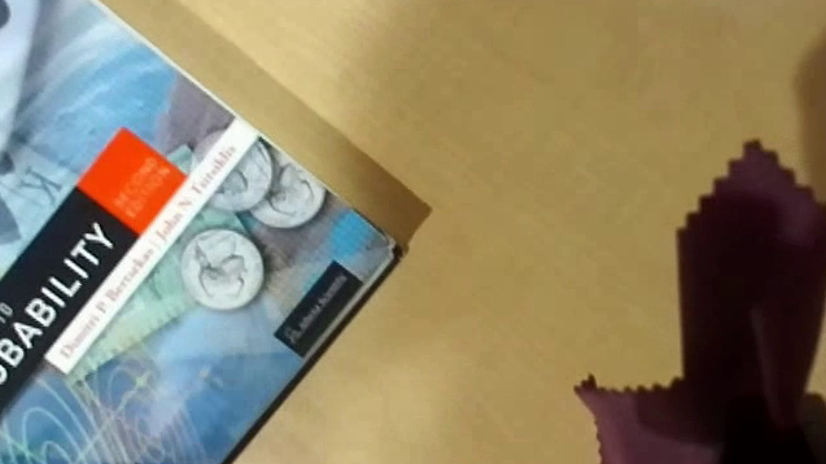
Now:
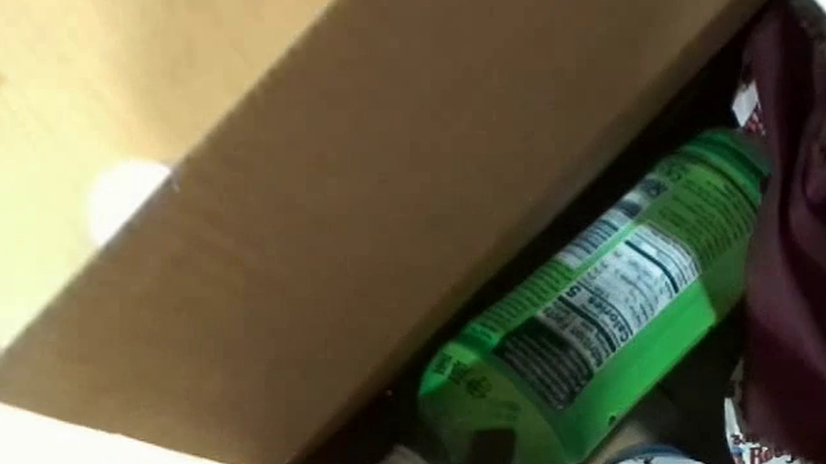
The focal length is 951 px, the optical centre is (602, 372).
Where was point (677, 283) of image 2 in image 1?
out of view
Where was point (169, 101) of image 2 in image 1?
out of view
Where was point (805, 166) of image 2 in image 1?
out of view
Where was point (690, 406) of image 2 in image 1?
out of view
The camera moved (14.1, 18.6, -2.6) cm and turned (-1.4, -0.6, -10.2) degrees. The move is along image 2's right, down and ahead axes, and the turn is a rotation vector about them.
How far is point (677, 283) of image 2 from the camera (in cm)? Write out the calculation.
In image 1: out of view, so can't triangulate
Depth ≈ 34.9 cm
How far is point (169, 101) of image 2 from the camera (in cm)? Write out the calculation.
In image 1: out of view, so can't triangulate
Depth ≈ 46.2 cm
